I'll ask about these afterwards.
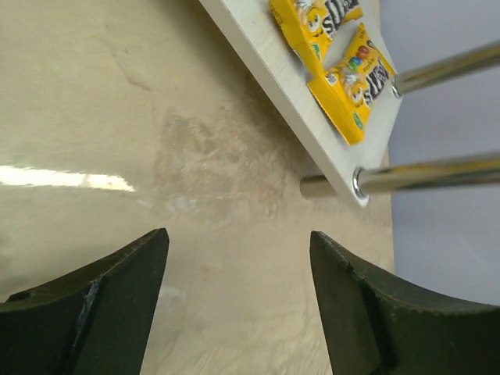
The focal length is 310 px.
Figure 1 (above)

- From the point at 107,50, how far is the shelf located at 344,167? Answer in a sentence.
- My estimate is 0.205 m.
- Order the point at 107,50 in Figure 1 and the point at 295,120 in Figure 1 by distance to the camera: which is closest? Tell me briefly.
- The point at 107,50 in Figure 1.
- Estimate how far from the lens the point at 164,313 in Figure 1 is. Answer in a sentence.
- The camera is 0.216 m from the point at 164,313 in Figure 1.
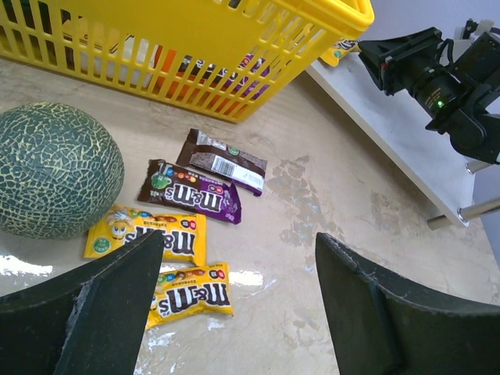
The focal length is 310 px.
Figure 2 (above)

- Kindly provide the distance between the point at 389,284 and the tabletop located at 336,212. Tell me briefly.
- Straight line: 0.442 m.
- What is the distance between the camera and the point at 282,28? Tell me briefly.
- Looks like 0.305 m.
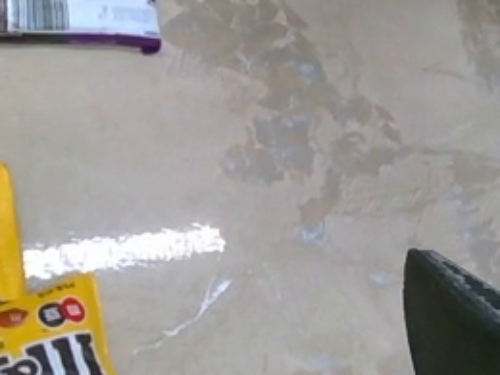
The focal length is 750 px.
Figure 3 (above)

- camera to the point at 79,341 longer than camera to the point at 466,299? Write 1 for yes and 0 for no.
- 1
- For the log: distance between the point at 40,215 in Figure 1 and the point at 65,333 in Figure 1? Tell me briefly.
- Close to 0.131 m.
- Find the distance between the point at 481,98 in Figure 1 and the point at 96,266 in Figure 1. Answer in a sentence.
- It's about 0.546 m.
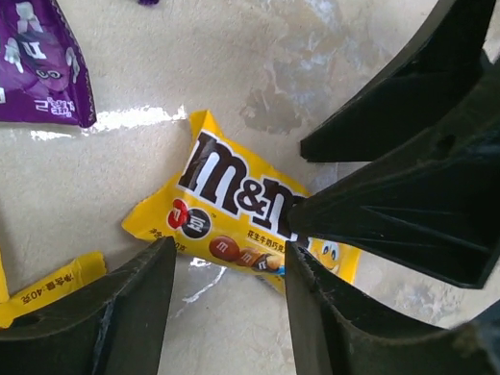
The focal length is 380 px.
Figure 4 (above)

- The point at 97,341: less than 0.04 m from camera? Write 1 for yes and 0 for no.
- 0
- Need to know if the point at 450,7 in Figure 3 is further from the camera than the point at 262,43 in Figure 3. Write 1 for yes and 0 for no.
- 1
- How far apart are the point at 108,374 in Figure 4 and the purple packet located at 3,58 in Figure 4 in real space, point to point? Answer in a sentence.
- They're about 0.108 m apart.
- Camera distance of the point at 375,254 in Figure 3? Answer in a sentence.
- The point at 375,254 in Figure 3 sits about 0.437 m away.
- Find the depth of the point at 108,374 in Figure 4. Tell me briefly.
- Roughly 0.076 m from the viewpoint.
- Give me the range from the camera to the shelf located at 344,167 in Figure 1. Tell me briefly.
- 0.270 m from the camera.
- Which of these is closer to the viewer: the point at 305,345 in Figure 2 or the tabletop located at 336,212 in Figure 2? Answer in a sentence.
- That would be the point at 305,345 in Figure 2.
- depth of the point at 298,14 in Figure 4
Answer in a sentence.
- Its depth is about 0.211 m.
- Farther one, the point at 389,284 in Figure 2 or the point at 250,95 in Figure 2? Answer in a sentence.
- The point at 250,95 in Figure 2 is more distant.
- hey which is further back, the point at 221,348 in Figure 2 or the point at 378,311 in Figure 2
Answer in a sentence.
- The more distant is the point at 221,348 in Figure 2.
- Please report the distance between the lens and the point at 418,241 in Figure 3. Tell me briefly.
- About 0.453 m.
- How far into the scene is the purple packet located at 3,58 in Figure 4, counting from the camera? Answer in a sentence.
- It's roughly 0.124 m from the lens.
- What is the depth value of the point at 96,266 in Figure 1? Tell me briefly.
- Depth: 0.098 m.
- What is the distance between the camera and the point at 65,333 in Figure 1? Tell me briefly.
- Approximately 0.068 m.
